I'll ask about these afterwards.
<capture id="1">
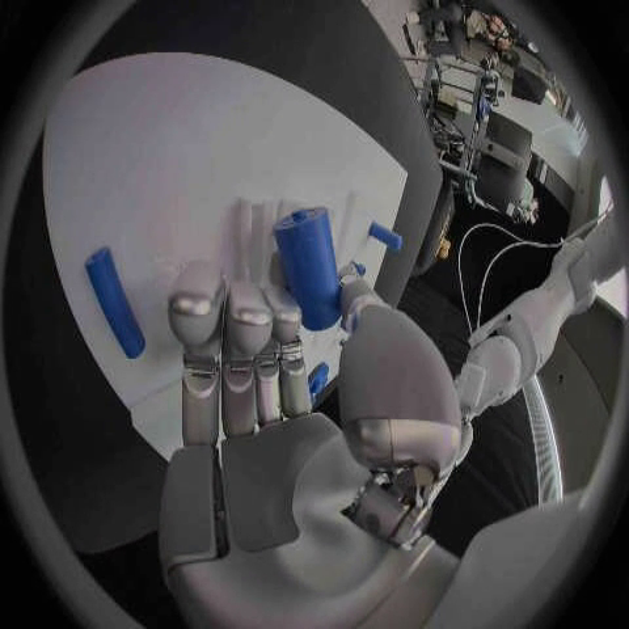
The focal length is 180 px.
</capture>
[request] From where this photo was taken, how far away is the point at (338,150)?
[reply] 12.1 centimetres.
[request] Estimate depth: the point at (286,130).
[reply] 8.8 centimetres.
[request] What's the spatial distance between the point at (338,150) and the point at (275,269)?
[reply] 9.7 centimetres.
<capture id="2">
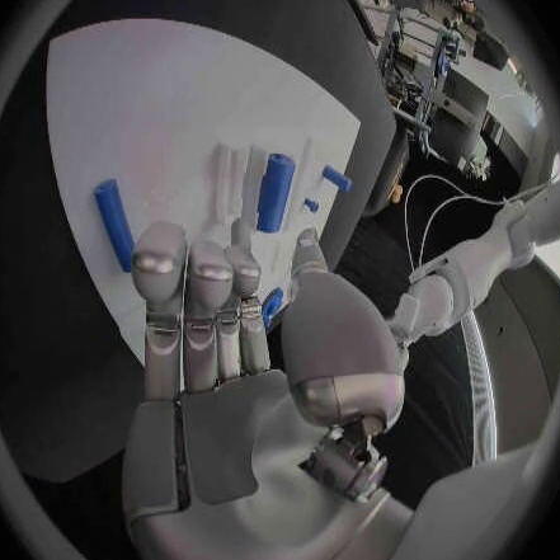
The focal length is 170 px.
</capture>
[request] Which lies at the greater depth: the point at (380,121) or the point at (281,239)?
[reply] The point at (380,121).
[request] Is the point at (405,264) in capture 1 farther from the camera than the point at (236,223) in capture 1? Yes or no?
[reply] Yes.
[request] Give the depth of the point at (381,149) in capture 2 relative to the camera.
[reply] 43.0 centimetres.
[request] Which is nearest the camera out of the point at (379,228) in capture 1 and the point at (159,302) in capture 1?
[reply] The point at (159,302) in capture 1.
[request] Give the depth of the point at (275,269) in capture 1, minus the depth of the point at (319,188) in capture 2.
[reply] -10.8 centimetres.
